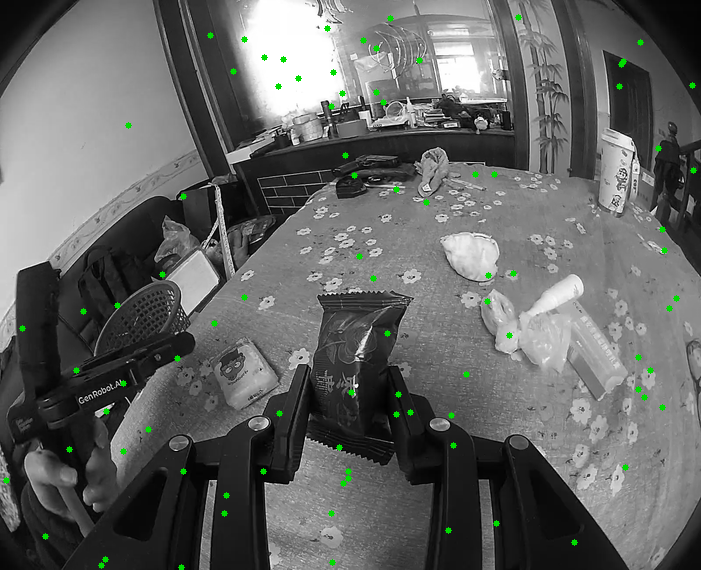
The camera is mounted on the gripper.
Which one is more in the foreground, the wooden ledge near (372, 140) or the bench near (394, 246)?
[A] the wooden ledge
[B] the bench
[B]
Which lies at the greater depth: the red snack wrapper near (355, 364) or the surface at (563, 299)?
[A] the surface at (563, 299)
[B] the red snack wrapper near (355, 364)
[A]
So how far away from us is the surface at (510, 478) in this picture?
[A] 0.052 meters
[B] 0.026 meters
[A]
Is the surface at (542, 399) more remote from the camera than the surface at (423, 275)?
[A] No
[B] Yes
[A]
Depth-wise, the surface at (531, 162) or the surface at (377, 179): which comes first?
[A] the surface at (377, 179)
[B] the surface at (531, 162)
[A]
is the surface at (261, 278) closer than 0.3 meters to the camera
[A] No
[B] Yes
[A]
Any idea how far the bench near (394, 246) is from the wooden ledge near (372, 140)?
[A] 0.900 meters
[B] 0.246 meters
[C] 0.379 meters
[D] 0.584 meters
[D]
